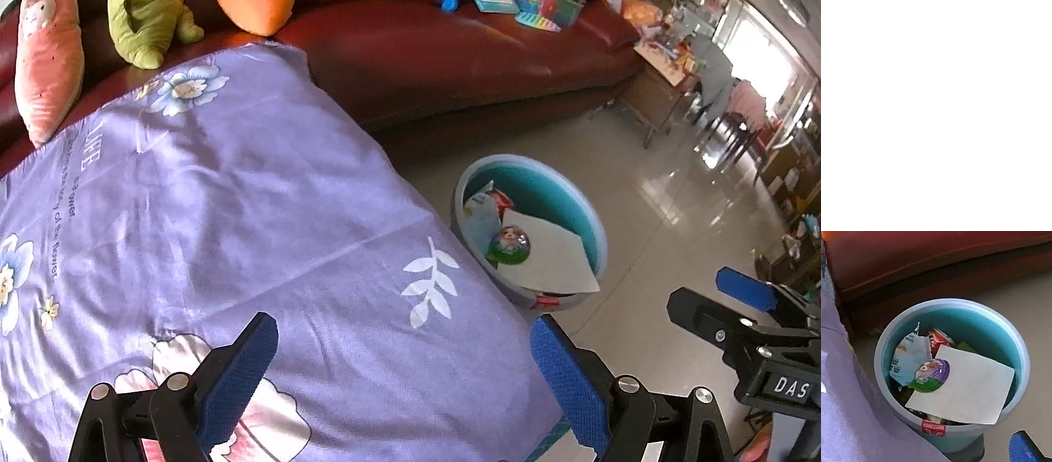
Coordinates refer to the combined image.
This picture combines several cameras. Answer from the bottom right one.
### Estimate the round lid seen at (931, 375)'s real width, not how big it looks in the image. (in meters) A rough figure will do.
0.04 meters

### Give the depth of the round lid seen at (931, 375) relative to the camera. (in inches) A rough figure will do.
14 inches

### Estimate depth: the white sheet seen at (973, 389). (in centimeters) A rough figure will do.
34 centimeters

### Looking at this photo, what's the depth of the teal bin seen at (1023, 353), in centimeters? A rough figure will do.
34 centimeters

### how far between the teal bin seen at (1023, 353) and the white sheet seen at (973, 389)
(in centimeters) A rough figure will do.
9 centimeters

